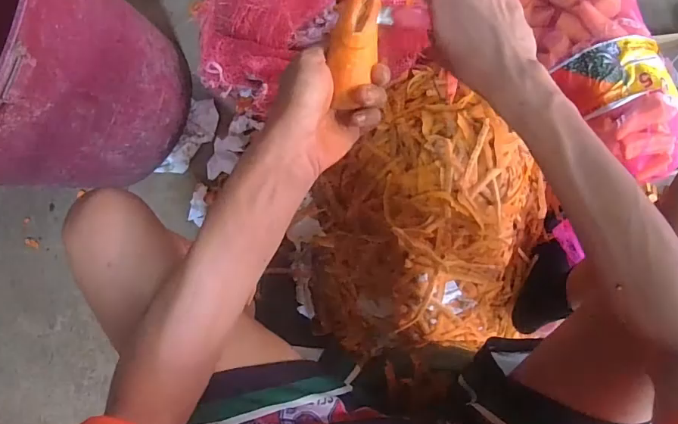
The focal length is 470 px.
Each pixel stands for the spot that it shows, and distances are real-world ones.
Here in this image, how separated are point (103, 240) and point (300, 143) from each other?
7.37 inches

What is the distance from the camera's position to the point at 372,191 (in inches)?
25.93

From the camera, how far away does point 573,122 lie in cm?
32.7

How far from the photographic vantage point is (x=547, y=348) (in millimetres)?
446

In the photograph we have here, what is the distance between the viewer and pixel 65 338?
0.951 metres

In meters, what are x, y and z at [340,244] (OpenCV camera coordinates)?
(0.002, 0.050, 0.722)

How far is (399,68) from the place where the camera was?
709 millimetres

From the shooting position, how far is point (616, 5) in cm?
59.8

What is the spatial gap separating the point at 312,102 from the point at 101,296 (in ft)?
0.794

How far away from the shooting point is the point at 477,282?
66.9 cm

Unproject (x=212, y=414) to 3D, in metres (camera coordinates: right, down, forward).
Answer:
(-0.114, 0.186, 0.391)

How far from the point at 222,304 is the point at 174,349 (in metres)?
0.050

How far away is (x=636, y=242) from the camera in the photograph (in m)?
0.290

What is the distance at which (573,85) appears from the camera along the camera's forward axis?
2.065ft

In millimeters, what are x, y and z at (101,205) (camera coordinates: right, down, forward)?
(-206, -6, 371)
